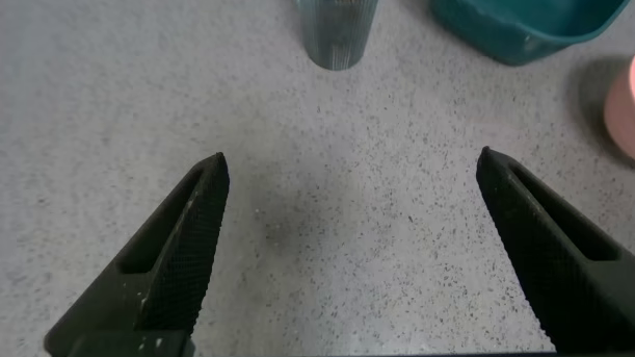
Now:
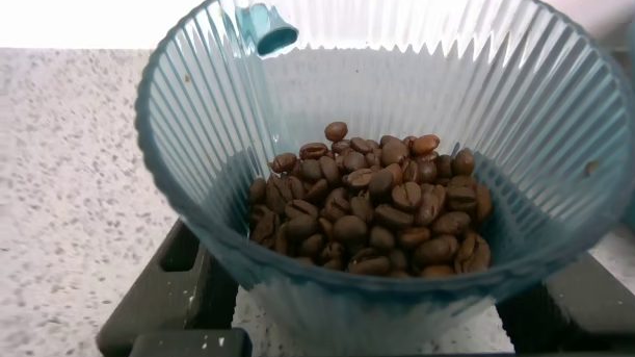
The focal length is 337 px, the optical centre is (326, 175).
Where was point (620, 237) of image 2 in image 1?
[438, 27]
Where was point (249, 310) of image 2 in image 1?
[305, 64]
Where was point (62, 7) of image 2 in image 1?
out of view
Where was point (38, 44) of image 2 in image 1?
out of view
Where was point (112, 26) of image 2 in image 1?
out of view
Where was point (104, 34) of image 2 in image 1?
out of view
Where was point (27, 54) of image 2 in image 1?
out of view
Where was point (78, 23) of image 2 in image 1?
out of view
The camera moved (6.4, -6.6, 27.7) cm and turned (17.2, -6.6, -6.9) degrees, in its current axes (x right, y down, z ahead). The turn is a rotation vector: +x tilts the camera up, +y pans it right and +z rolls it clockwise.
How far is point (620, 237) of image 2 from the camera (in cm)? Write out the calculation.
Same point in image 1: (438, 27)
Lens distortion: small
With the camera's turn undone = (438, 27) rotated by (-17.2, 6.6, 6.9) degrees = (484, 148)
Shift in x = 484 - 620 = -136 px
Pixels from centre = 484 - 326 = 158 px
Depth = (focal length · move right - pixels from centre · move ahead) / shift = (337 · 6.4 - 158 · 27.7) / (-136) = (2156.8 - 4376.6) / (-136) = -2219.8 / (-136) = 16.3 cm
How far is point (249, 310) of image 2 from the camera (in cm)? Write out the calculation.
Same point in image 1: (305, 64)
Lens distortion: small
With the camera's turn undone = (305, 64) rotated by (-17.2, 6.6, 6.9) degrees = (351, 169)
Shift in y = 169 - 310 = -141 px
Pixels from centre = 169 - 175 = -6 px
Depth = (focal length · move down - pixels from centre · move ahead) / shift = (337 · (-6.6) - (-6) · 27.7) / (-141) = (-2224.2 - (-166.2)) / (-141) = -2058 / (-141) = 14.6 cm
